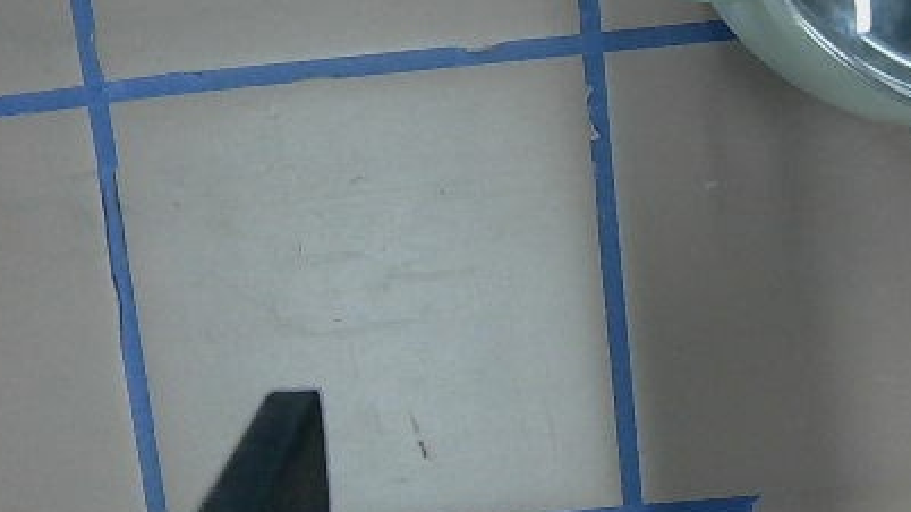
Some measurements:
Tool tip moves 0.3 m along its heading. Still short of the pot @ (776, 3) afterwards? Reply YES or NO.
NO
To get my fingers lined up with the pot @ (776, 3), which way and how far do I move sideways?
right by 0.055 m
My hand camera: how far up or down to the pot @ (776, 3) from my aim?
up by 0.048 m
